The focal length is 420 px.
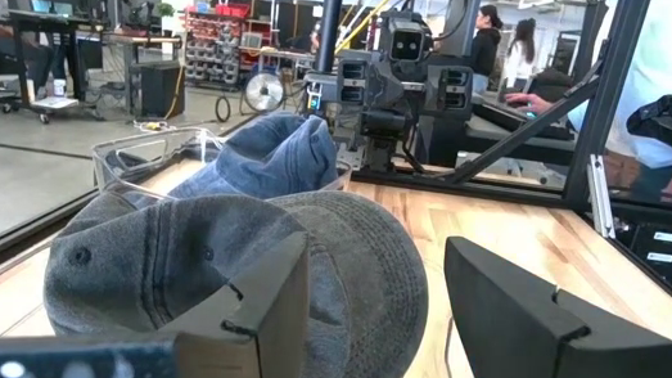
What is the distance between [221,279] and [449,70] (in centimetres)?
46.8

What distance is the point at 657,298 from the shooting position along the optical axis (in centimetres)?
47.4

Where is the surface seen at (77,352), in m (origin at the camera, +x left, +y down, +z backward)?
(0.022, 0.014, -0.035)

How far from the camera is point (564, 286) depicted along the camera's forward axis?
0.483m

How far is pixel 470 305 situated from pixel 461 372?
292mm

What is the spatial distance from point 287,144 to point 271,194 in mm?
53

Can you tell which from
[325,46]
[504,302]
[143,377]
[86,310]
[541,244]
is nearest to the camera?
[143,377]

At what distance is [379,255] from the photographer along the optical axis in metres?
0.255

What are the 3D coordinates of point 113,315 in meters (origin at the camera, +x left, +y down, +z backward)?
(0.103, 0.059, -0.196)

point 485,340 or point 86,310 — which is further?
point 86,310

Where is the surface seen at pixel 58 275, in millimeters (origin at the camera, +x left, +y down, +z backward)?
(127, 40, -193)

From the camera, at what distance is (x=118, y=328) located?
19.2cm

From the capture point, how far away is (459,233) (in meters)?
0.586

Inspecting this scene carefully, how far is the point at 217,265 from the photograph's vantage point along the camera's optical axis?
225mm

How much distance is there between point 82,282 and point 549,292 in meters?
0.198

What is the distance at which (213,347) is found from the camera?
0.139 ft

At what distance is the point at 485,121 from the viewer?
110.3cm

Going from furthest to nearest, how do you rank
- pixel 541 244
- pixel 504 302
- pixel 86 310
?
pixel 541 244 → pixel 86 310 → pixel 504 302

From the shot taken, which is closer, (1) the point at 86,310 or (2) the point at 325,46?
(1) the point at 86,310

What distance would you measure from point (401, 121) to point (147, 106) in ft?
11.909

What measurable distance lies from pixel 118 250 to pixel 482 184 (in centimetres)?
66.5

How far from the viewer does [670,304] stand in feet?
1.526

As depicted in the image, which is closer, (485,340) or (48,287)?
(485,340)
